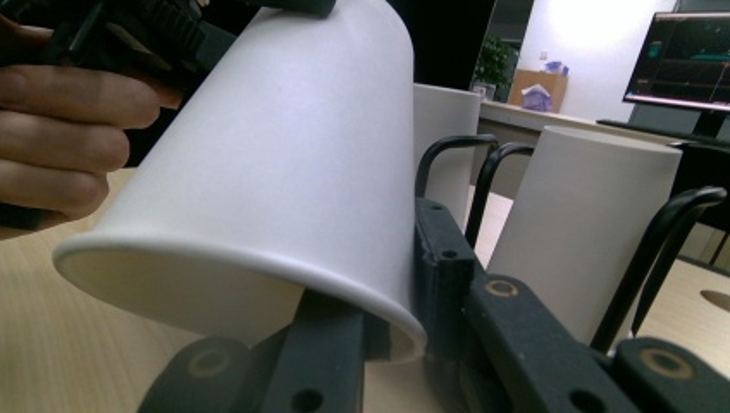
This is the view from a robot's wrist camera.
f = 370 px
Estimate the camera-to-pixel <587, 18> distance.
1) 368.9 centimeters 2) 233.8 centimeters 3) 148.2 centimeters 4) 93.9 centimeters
2)
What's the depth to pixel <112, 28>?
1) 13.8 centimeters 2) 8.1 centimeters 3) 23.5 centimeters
1)
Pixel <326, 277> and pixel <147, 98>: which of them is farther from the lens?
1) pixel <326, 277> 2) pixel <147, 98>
2)
